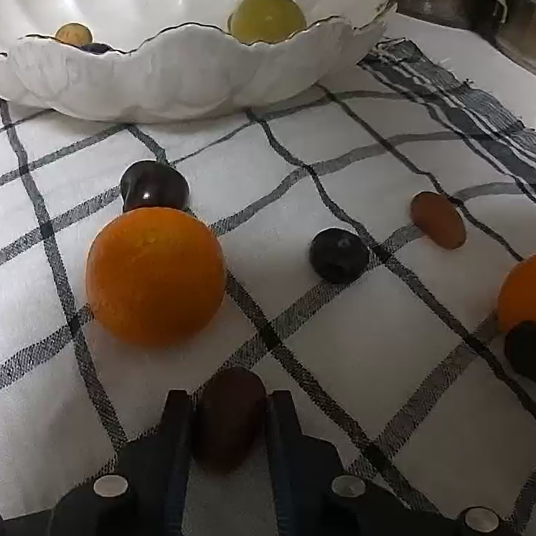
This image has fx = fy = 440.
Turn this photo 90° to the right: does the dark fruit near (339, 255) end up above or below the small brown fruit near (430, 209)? above
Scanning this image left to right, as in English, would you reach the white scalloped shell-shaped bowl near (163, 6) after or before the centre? before
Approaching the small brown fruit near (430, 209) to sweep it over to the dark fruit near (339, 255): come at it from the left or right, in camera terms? right
